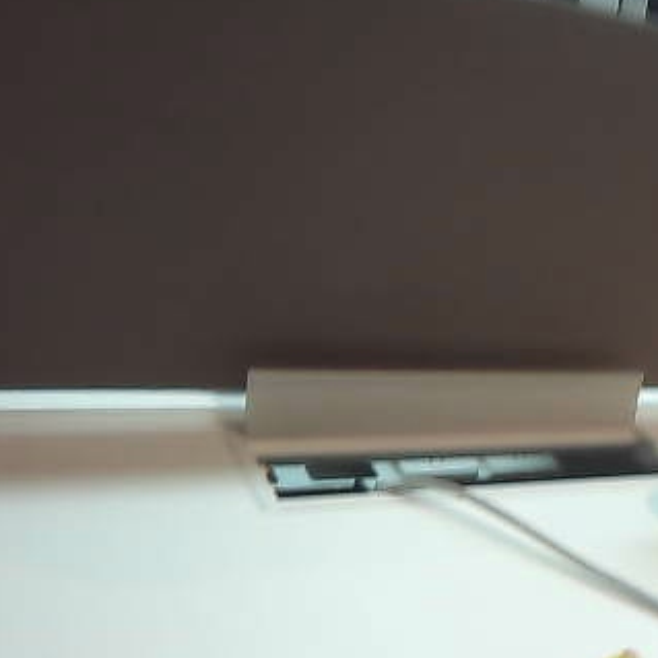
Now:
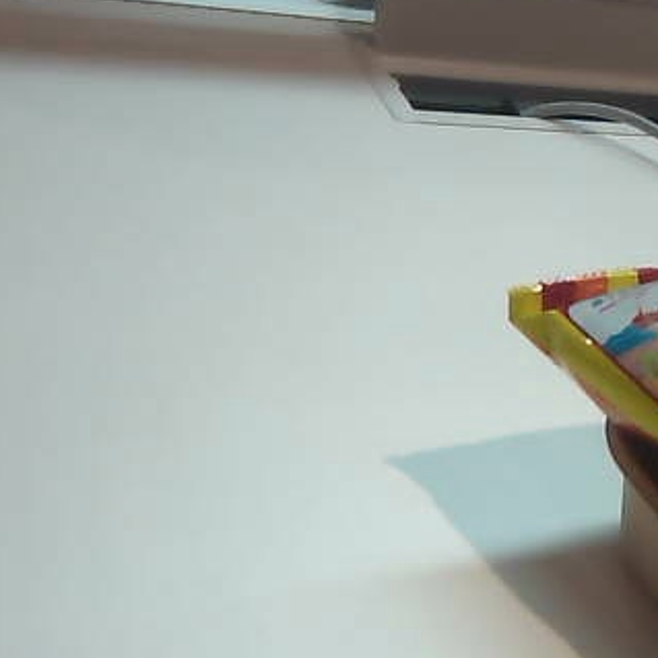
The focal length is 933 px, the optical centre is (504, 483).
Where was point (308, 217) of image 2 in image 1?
[182, 628]
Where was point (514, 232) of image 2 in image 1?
[361, 617]
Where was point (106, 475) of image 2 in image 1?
out of view
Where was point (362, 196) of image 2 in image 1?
[230, 599]
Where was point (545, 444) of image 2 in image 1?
out of view
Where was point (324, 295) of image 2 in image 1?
out of view
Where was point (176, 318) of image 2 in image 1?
out of view
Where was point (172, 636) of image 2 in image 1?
out of view
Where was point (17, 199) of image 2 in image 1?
out of view
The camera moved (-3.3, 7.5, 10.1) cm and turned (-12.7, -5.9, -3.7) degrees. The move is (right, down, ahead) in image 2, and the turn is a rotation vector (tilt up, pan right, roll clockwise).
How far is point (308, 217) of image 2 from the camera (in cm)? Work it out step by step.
Same point in image 1: (182, 628)
Lens distortion: small
Without the rotation = (182, 628) rotated by (12.7, 5.9, 3.7) degrees = (287, 401)
Parallax in y = 401 - 217 = 184 px
Pixels from centre = 401 - 483 = -82 px
Depth = (focal length * move down - pixels from centre * move ahead) / parallax = (933 * 7.5 - (-82) * 10.1) / 184 = (6997.5 - (-828.2)) / 184 = 7825.7 / 184 = 42.5 cm
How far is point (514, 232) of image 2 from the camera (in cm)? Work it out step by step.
Same point in image 1: (361, 617)
Lens distortion: small
Without the rotation = (361, 617) rotated by (12.7, 5.9, 3.7) degrees = (457, 403)
Parallax in y = 403 - 232 = 171 px
Pixels from centre = 403 - 483 = -80 px
Depth = (focal length * move down - pixels from centre * move ahead) / parallax = (933 * 7.5 - (-80) * 10.1) / 171 = (6997.5 - (-808)) / 171 = 7805.5 / 171 = 45.6 cm
